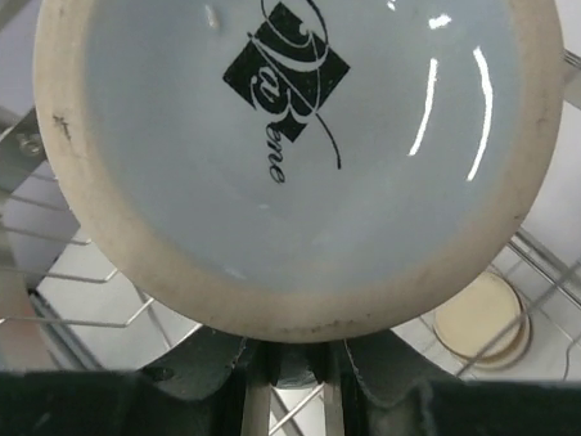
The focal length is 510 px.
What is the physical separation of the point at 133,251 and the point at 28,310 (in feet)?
0.698

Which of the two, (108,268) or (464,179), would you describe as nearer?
(464,179)

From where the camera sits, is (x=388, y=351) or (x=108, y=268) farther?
(x=108, y=268)

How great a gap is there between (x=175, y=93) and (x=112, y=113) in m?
0.011

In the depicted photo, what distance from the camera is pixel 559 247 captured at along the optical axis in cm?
47.3

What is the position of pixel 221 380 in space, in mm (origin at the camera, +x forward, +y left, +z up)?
(68, 9, -22)

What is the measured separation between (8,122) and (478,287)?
0.332 metres

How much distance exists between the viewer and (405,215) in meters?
0.086

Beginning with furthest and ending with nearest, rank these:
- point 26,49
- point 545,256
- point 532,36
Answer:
1. point 26,49
2. point 545,256
3. point 532,36

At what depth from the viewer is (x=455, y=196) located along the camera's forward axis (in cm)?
8.4

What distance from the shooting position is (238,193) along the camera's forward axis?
0.087 metres

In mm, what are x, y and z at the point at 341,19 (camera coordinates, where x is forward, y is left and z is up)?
(81, -8, 32)

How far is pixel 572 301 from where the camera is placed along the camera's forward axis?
0.452 meters

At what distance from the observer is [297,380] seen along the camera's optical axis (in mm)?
114

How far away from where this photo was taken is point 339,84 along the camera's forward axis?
0.274 feet

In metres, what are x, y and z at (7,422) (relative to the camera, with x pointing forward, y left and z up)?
(0.033, 0.018, -0.013)

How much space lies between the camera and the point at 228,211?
8.7cm

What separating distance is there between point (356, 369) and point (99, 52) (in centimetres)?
6.2

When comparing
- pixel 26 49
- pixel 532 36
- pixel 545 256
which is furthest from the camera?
pixel 26 49

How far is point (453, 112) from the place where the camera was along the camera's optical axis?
0.272 feet

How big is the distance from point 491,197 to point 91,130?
6.5cm

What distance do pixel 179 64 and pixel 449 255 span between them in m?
0.055
